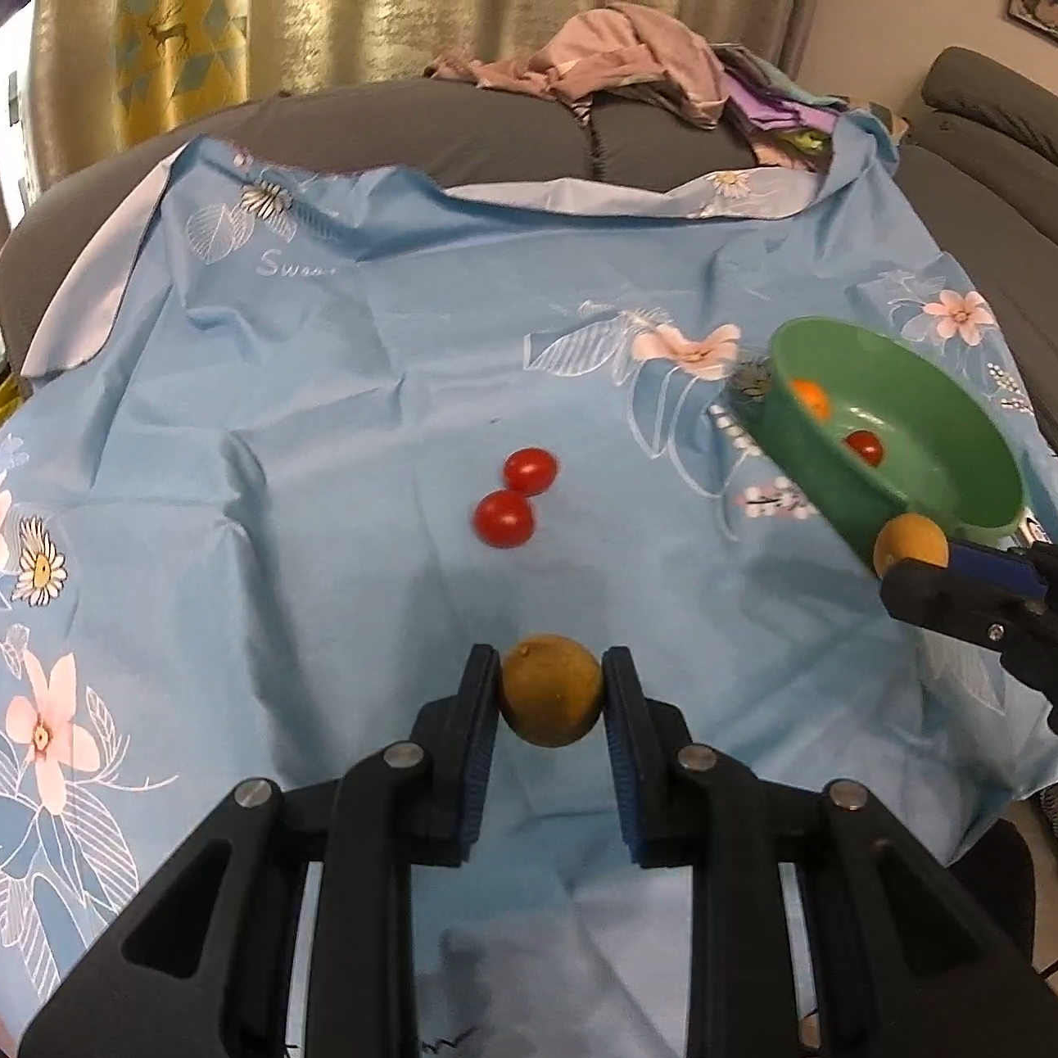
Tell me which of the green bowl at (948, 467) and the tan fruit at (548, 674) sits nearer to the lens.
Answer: The tan fruit
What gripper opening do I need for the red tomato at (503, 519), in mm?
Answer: 30mm
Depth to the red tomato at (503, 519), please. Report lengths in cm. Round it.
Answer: 24cm
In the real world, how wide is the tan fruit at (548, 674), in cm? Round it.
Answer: 2cm
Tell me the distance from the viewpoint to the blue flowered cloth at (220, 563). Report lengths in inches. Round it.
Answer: 8in
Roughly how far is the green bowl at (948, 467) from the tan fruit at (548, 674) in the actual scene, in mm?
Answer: 378mm
